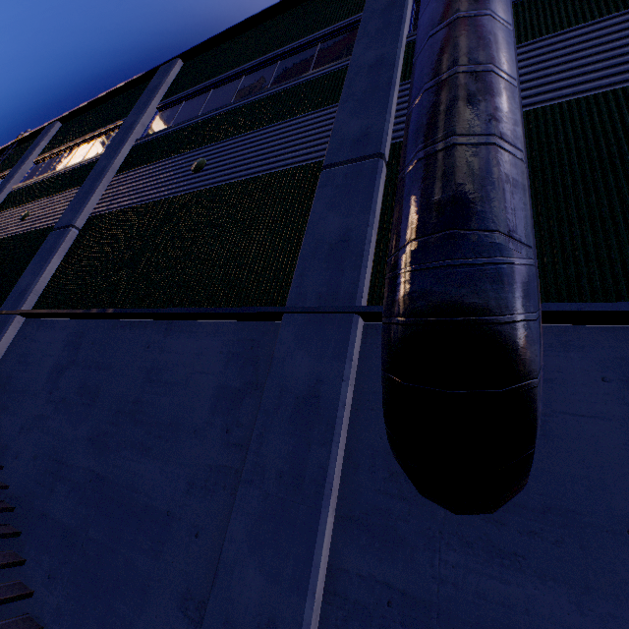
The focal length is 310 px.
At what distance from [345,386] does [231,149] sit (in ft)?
19.6

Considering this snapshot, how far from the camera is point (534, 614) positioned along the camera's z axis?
2.10 meters

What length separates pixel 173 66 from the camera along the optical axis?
10.8m

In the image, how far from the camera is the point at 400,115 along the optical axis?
4988 millimetres

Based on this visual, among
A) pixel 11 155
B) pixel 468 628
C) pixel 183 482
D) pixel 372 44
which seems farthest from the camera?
pixel 11 155

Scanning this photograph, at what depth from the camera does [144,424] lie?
14.0 ft

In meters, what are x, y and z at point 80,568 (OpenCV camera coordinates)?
(-2.74, 2.97, 3.68)

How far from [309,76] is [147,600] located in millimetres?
9011

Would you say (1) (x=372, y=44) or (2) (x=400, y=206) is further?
(1) (x=372, y=44)

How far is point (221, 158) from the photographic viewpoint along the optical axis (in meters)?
6.79

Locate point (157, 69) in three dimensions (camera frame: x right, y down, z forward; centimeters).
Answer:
(-572, -895, 1148)

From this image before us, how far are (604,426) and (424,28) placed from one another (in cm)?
404

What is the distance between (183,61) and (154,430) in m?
12.8

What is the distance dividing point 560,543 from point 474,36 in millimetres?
4008

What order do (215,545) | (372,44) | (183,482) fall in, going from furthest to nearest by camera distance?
(372,44), (183,482), (215,545)

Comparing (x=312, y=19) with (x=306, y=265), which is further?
(x=312, y=19)

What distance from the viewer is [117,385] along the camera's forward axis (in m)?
4.86

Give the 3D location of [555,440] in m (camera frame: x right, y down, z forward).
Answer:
(1.89, 0.99, 2.46)

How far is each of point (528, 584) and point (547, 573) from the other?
0.50 feet

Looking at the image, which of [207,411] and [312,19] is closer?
[207,411]

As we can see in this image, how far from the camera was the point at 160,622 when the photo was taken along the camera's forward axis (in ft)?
10.00

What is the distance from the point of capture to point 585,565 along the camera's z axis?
2.11 meters

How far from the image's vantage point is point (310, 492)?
2.82 metres
